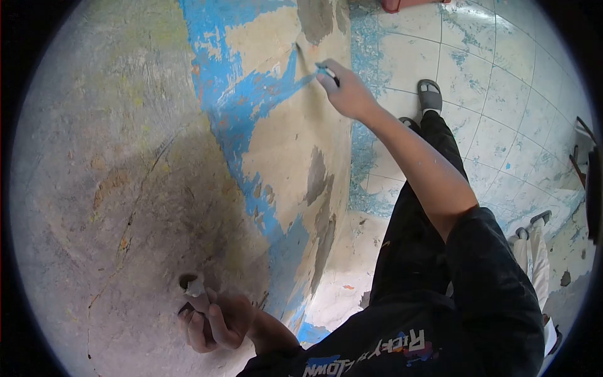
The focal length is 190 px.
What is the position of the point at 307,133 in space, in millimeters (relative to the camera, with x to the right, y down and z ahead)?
(4, -152, 459)

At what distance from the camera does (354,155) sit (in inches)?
47.33

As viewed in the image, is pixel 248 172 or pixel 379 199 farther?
pixel 379 199

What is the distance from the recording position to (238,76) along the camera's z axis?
20.3 cm

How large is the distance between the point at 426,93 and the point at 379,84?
0.240 meters

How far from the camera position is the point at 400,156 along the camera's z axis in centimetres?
27.0

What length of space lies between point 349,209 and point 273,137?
4.496ft

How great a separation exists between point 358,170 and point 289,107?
100.7 cm

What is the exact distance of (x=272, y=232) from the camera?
15.65 inches

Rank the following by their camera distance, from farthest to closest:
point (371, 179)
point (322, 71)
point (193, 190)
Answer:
point (371, 179) → point (322, 71) → point (193, 190)

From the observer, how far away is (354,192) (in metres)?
1.439

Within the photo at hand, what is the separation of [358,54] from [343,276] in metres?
1.343

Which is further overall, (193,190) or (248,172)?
(248,172)

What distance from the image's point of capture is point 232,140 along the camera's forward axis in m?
0.229

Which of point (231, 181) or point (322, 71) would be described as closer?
point (231, 181)

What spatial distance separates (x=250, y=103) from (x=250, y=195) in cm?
14.0

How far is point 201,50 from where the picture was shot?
0.459 ft

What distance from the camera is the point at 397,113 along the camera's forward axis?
87.3cm

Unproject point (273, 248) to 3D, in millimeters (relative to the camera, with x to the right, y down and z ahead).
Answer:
(-72, 117, 417)

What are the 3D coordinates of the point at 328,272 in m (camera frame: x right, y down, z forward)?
(0.159, 0.535, 1.260)

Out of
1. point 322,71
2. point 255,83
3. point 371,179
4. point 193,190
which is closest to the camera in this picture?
point 193,190

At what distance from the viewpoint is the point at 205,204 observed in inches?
8.25

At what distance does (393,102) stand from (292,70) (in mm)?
752
